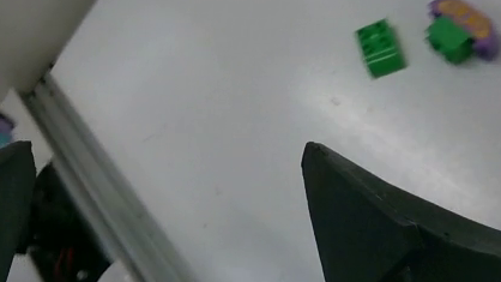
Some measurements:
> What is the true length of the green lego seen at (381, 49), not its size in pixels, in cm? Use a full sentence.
Along its longest axis, the green lego seen at (381, 49) measures 4.9 centimeters.
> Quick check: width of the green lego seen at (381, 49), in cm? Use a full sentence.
The breadth of the green lego seen at (381, 49) is about 3.2 centimeters.
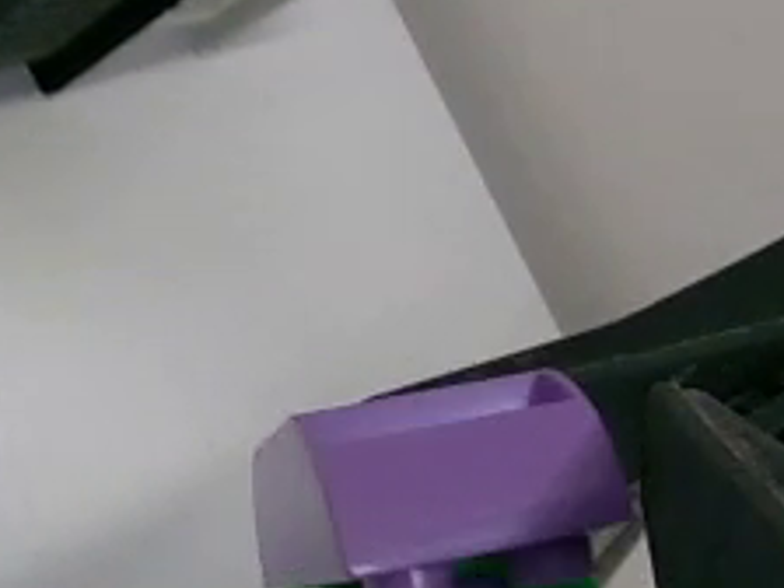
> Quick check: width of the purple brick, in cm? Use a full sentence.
The breadth of the purple brick is about 2.1 centimeters.
